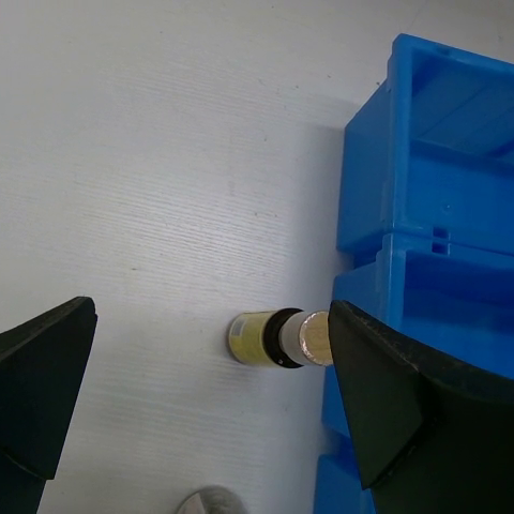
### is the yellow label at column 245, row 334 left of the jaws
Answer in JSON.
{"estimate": false}

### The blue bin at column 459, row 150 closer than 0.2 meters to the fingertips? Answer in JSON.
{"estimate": false}

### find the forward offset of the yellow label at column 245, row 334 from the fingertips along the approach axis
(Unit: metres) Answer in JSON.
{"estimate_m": 0.067}

